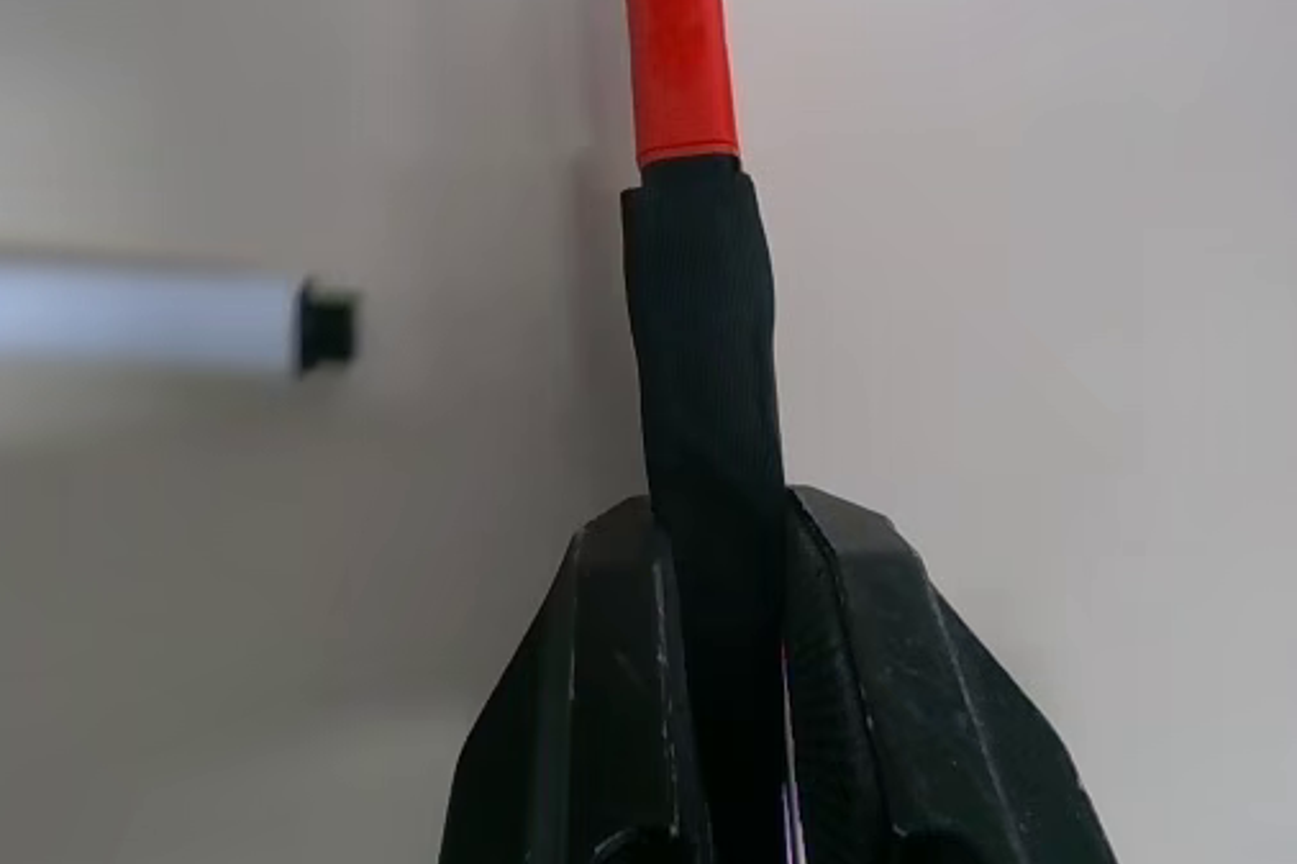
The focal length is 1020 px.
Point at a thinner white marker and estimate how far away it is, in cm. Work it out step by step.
Location: (70, 301)
Opposite edges: (81, 360), (86, 257)
Span in pixels = sqrt((86 - 81)^2 + (360 - 257)^2) = 103 px
Actual span ≈ 1.0 cm
Distance from the camera = focal length * actual span / span in pixels = 1020 * 1.0 / 103 = 9.9 cm
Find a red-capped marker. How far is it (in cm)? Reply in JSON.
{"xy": [693, 255], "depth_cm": 9.6}
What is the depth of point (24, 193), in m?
0.10
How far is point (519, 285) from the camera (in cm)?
10.1
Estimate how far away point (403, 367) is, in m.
0.10
